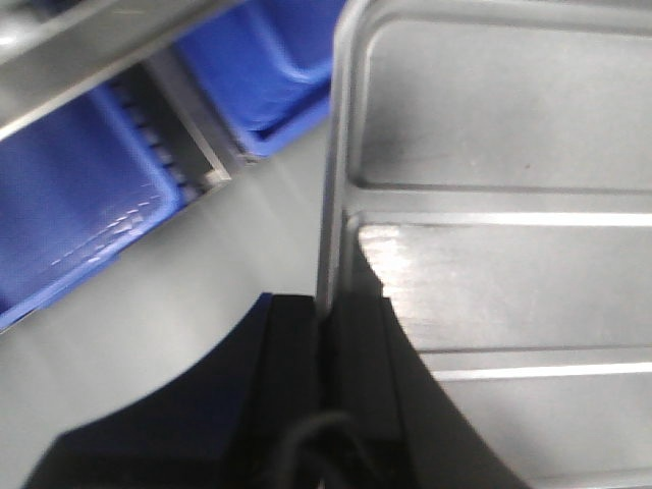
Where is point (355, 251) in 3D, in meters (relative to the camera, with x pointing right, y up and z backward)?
(0.011, -0.008, -0.136)

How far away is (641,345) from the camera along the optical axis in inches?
6.22

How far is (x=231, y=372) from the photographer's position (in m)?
0.079

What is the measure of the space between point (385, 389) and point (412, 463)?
0.64 inches

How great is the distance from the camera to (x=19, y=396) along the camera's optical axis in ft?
3.128

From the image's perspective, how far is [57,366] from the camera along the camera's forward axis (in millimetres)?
961

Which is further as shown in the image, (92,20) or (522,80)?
(92,20)

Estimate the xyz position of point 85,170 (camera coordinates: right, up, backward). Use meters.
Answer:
(-0.352, 0.080, -0.776)

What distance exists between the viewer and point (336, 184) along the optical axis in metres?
0.121

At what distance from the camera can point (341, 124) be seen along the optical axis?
0.122 m

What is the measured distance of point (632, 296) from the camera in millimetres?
155

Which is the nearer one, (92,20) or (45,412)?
(92,20)

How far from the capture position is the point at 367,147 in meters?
0.138

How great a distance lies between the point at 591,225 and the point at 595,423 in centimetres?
6.3

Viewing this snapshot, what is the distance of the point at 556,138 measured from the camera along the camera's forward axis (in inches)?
5.69

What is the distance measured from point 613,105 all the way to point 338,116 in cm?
8.4

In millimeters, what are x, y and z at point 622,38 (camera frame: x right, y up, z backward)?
(87, 52, -142)

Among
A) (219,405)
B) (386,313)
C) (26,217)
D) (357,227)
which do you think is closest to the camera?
(219,405)

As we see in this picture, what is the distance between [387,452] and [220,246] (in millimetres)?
963

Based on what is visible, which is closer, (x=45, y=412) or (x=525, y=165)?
(x=525, y=165)

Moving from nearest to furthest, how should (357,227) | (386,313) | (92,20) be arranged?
(386,313)
(357,227)
(92,20)

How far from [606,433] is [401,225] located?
96 mm
